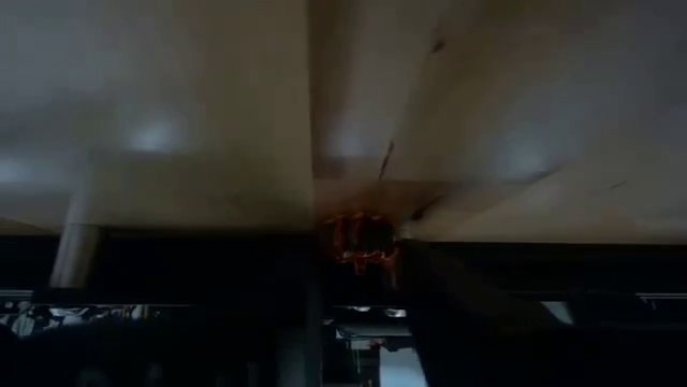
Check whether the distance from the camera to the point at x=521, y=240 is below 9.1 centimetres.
No
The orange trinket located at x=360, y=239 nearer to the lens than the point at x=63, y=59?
No
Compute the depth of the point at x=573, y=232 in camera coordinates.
12.5 centimetres
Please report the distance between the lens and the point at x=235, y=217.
10.8 centimetres
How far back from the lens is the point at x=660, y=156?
6.6 centimetres
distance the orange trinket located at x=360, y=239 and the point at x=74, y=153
7.0 centimetres
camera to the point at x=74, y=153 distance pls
6.7 centimetres
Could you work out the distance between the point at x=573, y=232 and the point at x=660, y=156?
6.7 centimetres
